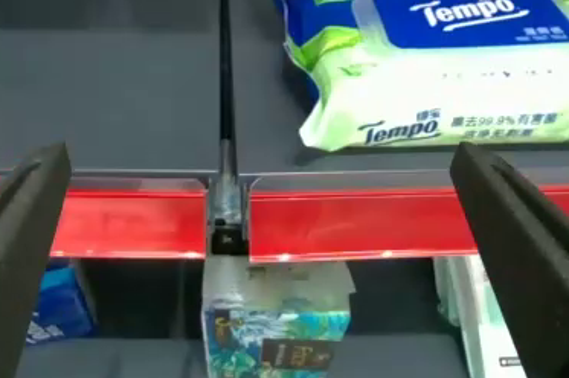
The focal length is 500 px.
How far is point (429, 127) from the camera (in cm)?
26.7
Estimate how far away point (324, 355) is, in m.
0.533
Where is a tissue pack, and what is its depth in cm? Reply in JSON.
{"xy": [484, 61], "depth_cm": 25.5}
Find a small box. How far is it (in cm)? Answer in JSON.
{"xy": [276, 305], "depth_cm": 45.9}
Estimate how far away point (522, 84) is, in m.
0.249
